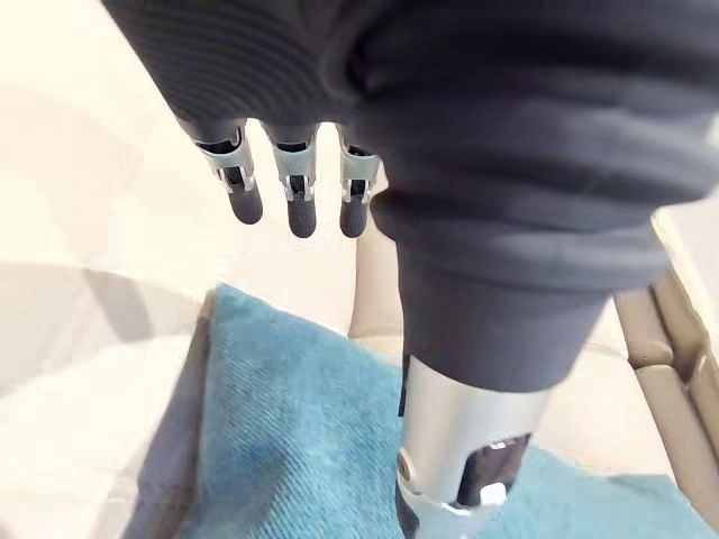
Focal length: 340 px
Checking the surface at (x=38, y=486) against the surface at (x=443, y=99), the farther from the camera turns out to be the surface at (x=38, y=486).
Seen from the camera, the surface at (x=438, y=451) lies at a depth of 2.6 inches.
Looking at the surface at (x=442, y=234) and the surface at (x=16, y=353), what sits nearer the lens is the surface at (x=442, y=234).
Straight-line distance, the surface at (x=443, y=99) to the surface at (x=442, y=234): 0.7 inches.
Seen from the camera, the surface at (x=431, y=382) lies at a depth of 2.4 inches.
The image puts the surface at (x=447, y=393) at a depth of 2.3 inches.
